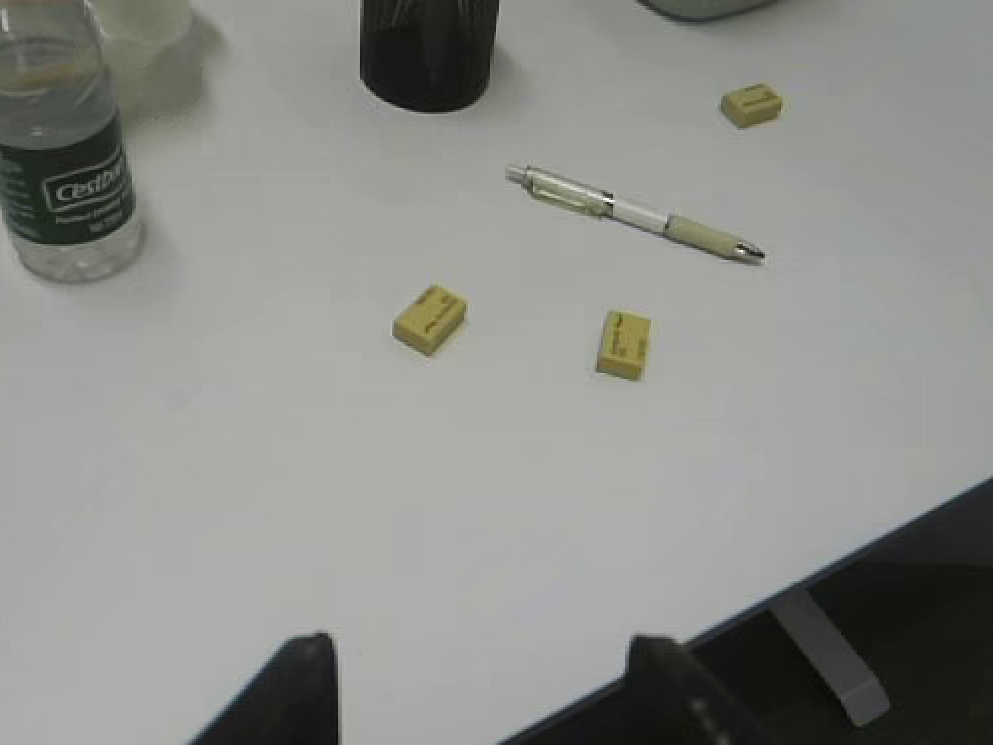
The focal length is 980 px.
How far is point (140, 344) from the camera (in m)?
0.439
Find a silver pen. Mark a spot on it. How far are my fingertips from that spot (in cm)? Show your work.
Where the fingertips would meet: pixel (480, 732), depth ≈ 12.0 cm
Silver pen: pixel (552, 188), depth ≈ 53.3 cm
Forward = object depth − fingertip depth = 53.3 − 12.0 = 41.3 cm
Right of the fingertips ≈ 4.9 cm
Down from the fingertips ≈ -17.2 cm
Distance = √(forward² + right² + down²) = √(41.3² + 4.9² + (-17.2)²) = 45.0 cm
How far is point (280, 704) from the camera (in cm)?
9.8
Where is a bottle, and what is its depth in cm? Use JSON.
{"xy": [28, 60], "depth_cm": 37.8}
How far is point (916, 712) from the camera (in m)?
1.129
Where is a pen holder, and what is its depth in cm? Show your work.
Location: (424, 48)
Edge pixels: (360, 55), (490, 55)
Size in pixels = 490 − 360 = 130 px
Physical size ≈ 7.4 cm
Distance = focal length × physical size ÷ size in pixels = 980 × 7.4 ÷ 130 = 55.8 cm
